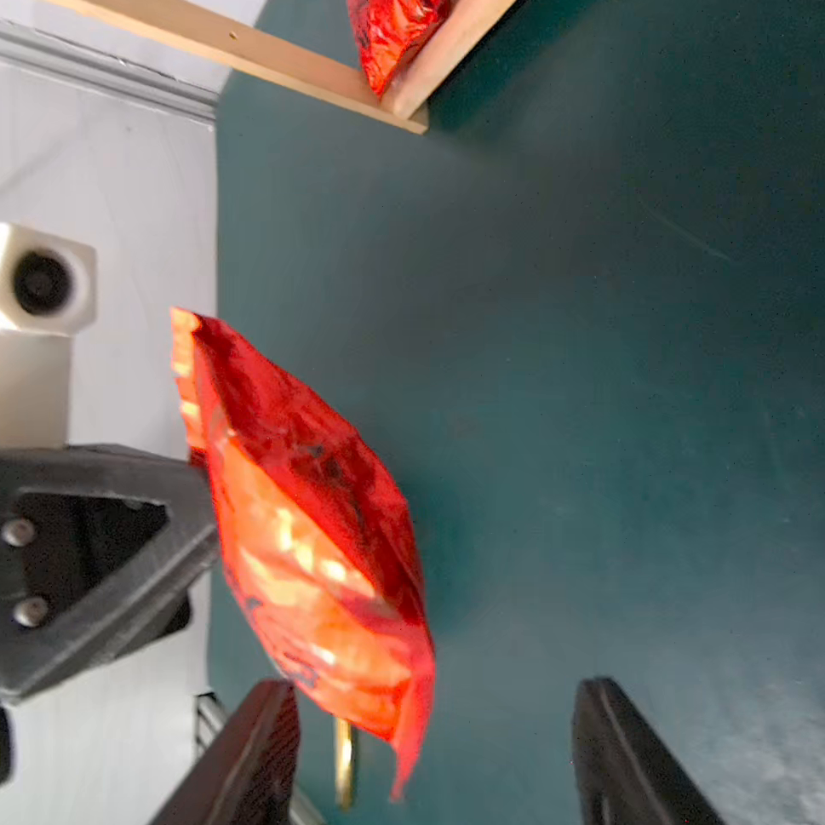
What is the lateral distance, with direction, from the gripper tips to the bag at pixel column 320, row 556? Answer: 0.020 m left.
In the tool frame, where vertically is the bag at pixel column 320, row 556 compared with the gripper's line of pointing? Answer: 0.006 m up.
What's the depth to the bag at pixel column 320, row 556? Answer: 0.120 m.
